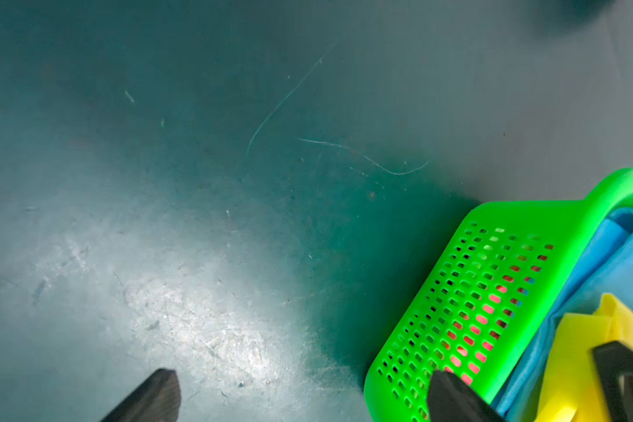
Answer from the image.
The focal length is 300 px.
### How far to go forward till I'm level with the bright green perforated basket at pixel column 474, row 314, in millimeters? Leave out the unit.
76

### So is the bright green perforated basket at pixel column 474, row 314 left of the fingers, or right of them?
right

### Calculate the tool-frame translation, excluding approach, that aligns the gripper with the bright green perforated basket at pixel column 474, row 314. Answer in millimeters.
104 to the right, then 41 down

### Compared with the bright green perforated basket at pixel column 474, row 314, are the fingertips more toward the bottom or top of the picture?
bottom

